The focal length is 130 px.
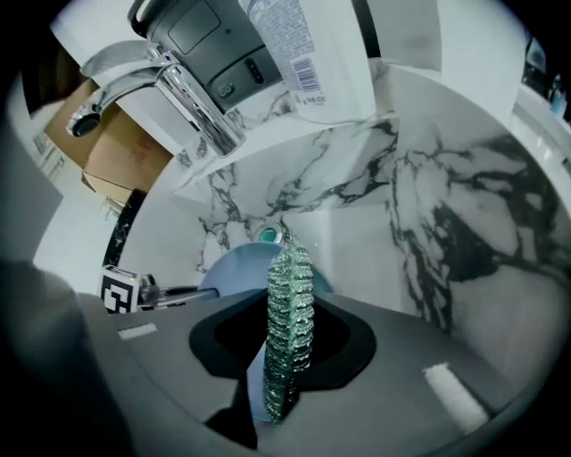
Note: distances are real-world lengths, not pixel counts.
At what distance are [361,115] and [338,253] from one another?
0.158 m

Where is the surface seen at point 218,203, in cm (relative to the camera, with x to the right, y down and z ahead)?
(-13.1, -3.6, 23.8)

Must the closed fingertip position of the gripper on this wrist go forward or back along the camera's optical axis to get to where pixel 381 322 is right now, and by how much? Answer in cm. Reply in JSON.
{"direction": "back", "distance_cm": 5.6}

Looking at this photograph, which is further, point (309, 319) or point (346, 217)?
point (346, 217)

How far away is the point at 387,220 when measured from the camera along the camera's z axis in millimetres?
163

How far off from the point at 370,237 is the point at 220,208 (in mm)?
267

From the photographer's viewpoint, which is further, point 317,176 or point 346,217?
point 346,217

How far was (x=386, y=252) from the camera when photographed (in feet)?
0.481

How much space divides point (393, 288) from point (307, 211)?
0.167m

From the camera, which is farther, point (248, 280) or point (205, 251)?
point (205, 251)

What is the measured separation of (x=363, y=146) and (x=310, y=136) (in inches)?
2.04

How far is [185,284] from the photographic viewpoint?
0.249 metres

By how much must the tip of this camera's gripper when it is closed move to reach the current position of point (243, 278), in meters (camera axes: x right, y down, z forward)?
(-0.067, 0.041, 0.104)

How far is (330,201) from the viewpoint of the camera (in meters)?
0.191

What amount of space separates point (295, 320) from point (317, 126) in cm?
15.0

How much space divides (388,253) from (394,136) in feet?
0.436

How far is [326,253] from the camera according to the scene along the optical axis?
183mm

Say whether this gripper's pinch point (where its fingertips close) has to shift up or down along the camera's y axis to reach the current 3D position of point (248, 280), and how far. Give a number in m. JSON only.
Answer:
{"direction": "down", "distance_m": 0.042}

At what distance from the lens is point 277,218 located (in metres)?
0.251

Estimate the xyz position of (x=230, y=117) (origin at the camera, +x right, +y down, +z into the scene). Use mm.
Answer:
(-83, -155, 159)

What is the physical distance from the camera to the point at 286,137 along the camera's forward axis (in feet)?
0.383

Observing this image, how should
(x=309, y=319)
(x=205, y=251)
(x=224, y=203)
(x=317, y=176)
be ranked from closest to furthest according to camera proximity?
(x=309, y=319) < (x=317, y=176) < (x=224, y=203) < (x=205, y=251)

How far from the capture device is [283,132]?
126 mm

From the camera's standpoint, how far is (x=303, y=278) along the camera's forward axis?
78 millimetres

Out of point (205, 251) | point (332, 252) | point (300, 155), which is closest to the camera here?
point (300, 155)

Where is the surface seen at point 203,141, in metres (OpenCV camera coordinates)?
(-0.150, -0.147, 0.198)

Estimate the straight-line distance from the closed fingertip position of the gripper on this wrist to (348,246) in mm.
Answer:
115
